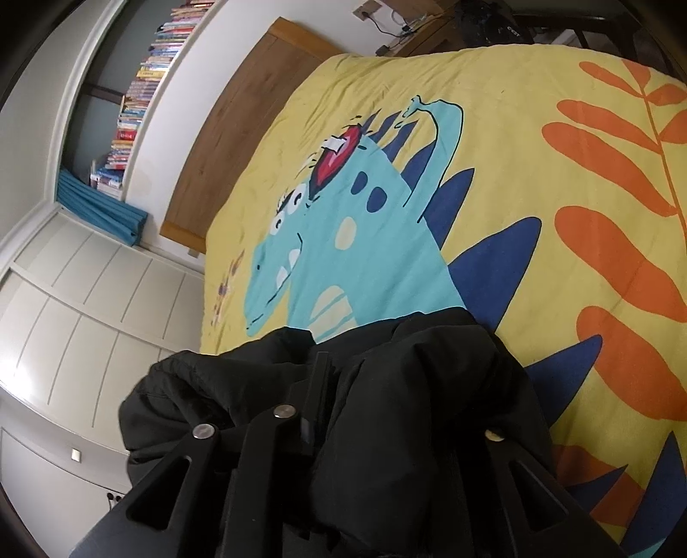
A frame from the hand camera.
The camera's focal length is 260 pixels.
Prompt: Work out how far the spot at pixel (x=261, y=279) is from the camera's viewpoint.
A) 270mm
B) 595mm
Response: B) 595mm

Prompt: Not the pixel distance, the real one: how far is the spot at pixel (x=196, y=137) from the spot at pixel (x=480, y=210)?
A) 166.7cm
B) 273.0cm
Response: A) 166.7cm

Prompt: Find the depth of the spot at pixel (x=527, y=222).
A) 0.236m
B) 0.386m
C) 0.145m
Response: C) 0.145m

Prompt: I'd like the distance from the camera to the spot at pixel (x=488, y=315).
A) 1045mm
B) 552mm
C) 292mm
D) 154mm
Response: D) 154mm

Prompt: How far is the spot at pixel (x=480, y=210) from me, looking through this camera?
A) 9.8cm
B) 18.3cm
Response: B) 18.3cm

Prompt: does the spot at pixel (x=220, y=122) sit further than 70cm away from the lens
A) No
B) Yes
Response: B) Yes

